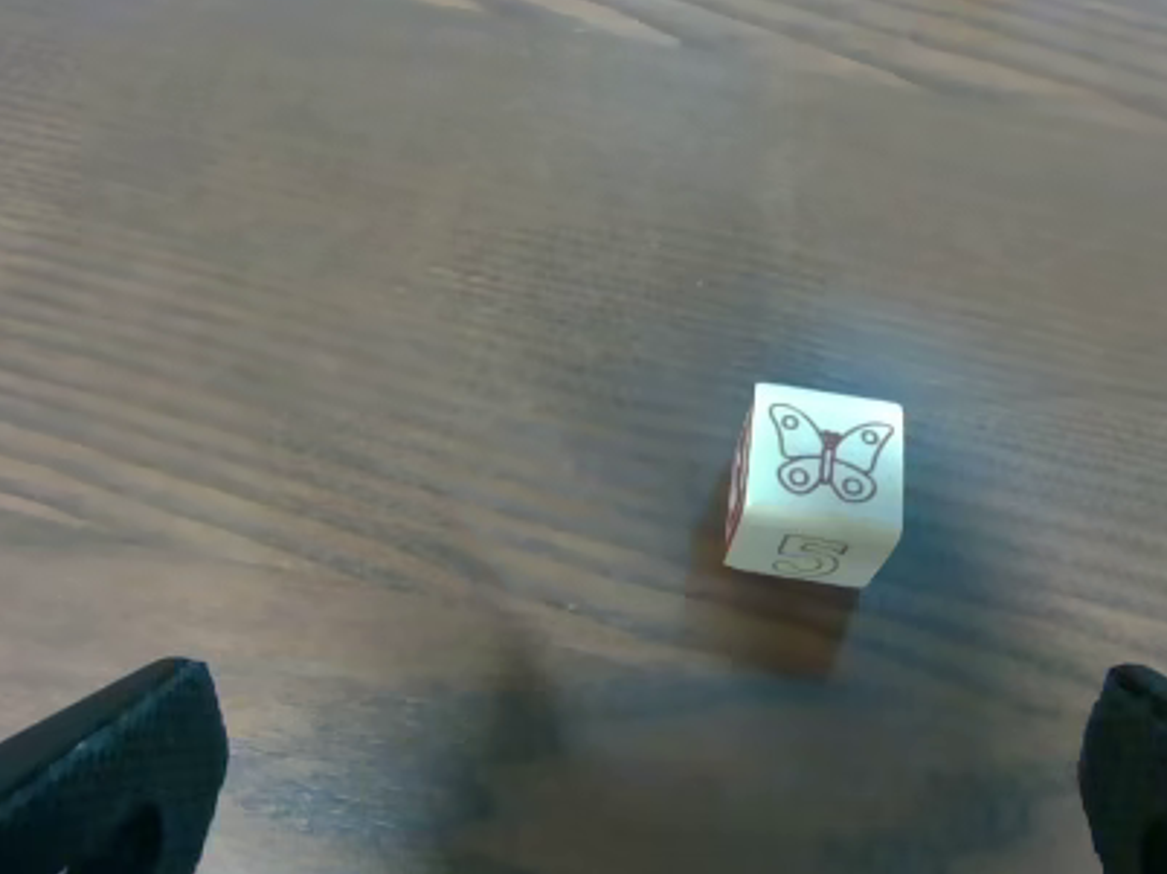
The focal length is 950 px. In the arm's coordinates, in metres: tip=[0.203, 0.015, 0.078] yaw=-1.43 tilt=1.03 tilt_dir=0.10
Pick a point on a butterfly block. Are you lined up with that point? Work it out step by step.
Butterfly block: at (817, 474)
Where the gripper would land if lowered straight down: (600, 833)
Offset right in the image ~ 0.037 m
Offset up in the image ~ 0.057 m
Image right, in the arm's axes = (cos(yaw), sin(yaw)) = (cos(-1.43), sin(-1.43)) = (0.140, -0.990)
Image up, in the arm's axes = (-sin(yaw), cos(yaw)) = (0.990, 0.140)
Move = offset right * image right + offset up * image up = 0.037 * (0.140, -0.990) + 0.057 * (0.990, 0.140) = (0.062, -0.029) m
Target = tip + move = (0.203, 0.015) + (0.062, -0.029) = (0.265, -0.014) m
Distance to move = sqrt(0.062**2 + (-0.029)**2) = 0.068 m
Lined up (within 0.02 m)? 0.068 >= 0.02, so no
